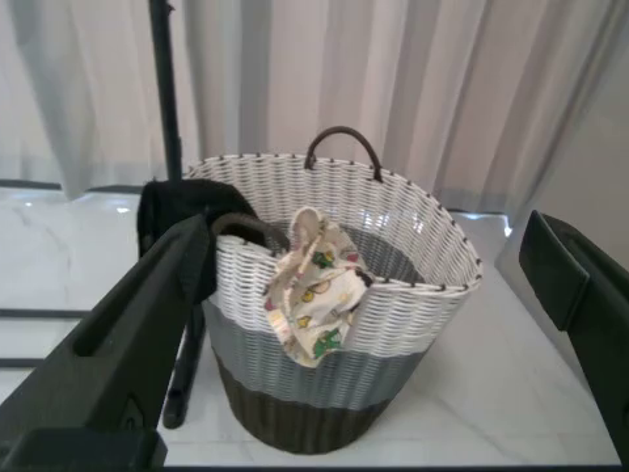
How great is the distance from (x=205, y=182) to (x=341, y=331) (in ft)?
0.893

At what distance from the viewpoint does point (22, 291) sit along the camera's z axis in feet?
3.491

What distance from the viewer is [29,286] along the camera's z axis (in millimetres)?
1084

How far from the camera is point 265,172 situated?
32.37 inches

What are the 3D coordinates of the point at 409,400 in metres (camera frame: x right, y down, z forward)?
(0.205, 0.357, 0.909)

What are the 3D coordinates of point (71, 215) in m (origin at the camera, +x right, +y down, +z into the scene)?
(-0.757, -0.063, 1.348)

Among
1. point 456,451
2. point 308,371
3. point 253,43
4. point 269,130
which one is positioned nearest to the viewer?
point 308,371

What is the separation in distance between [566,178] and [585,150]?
9.1 centimetres

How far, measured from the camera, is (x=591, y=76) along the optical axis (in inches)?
52.09

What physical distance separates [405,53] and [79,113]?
40.83 inches

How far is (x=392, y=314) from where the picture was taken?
0.555 metres

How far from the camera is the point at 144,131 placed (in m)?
1.439

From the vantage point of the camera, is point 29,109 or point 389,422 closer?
point 389,422

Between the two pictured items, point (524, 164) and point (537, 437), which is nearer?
point (537, 437)

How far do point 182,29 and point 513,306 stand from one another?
4.074 ft

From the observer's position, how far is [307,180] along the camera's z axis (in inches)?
32.22

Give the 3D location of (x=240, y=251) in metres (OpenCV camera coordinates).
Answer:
(-0.096, 0.020, 0.559)

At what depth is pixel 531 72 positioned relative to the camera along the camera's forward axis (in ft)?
4.393

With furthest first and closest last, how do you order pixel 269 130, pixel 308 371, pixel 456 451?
pixel 269 130, pixel 456 451, pixel 308 371

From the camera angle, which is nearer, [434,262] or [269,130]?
[434,262]

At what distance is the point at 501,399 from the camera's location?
937 mm

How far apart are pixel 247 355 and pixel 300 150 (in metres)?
0.912

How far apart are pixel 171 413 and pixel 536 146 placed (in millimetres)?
1410
